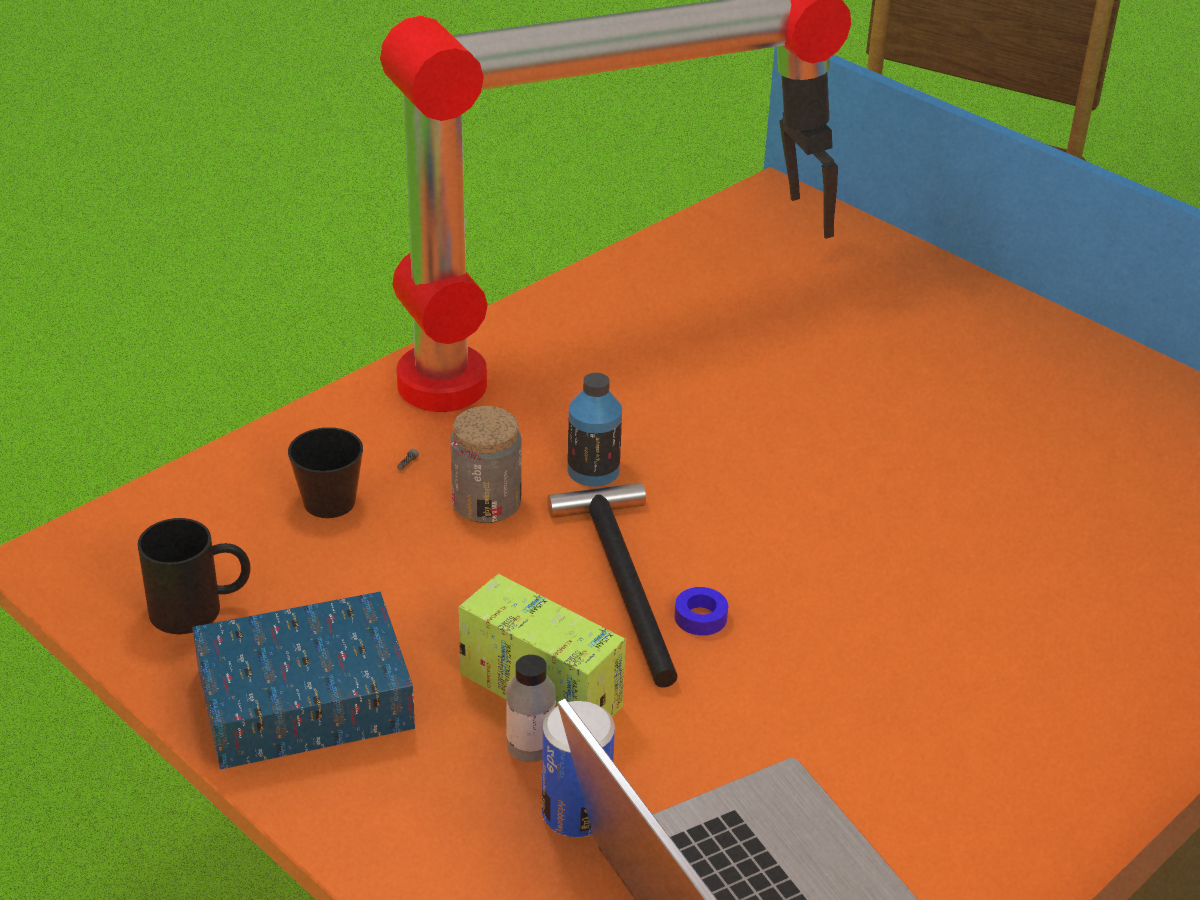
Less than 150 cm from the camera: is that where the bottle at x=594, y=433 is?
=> Nope.
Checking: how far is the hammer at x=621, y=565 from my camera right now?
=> 204 cm.
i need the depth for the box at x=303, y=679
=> 183 cm.
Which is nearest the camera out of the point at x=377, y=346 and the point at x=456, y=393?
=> The point at x=456, y=393.
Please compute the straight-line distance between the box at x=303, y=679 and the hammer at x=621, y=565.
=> 39 cm.
